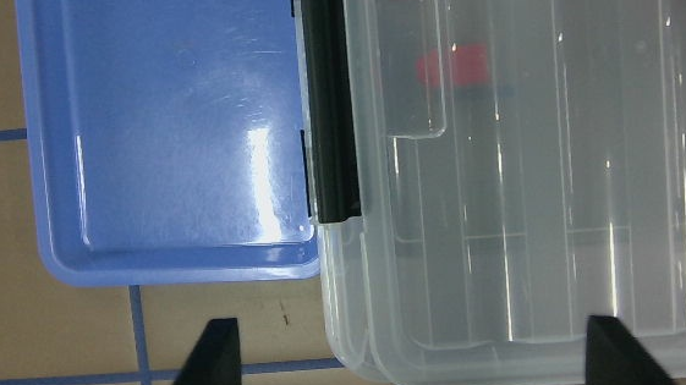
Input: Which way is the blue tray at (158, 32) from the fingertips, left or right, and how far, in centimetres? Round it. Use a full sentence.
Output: The left/right displacement of the blue tray relative to the tool tip is 20cm to the left.
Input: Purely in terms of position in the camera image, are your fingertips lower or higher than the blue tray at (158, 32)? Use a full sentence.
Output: In the camera image, the fingertips appear lower than the blue tray at (158, 32).
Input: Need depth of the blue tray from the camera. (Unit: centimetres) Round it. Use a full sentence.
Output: The estimated depth of the blue tray from the camera is 50cm.
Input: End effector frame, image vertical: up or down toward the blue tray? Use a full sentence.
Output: To aim directly at the blue tray, the end effector must shift, in its own camera frame, up.
